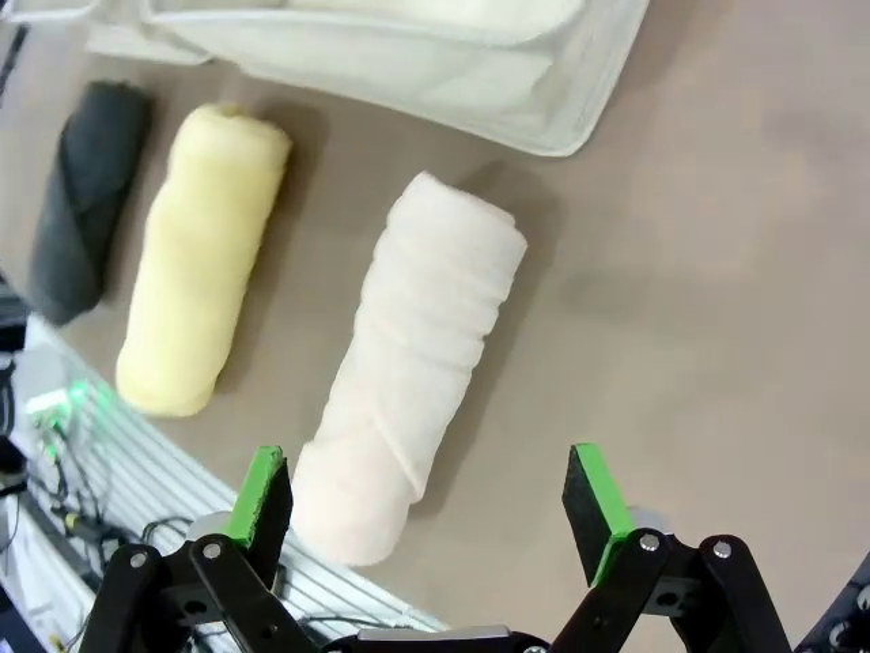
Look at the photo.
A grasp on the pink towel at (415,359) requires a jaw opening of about 6.6 cm.
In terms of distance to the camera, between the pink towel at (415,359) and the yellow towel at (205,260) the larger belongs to the yellow towel.
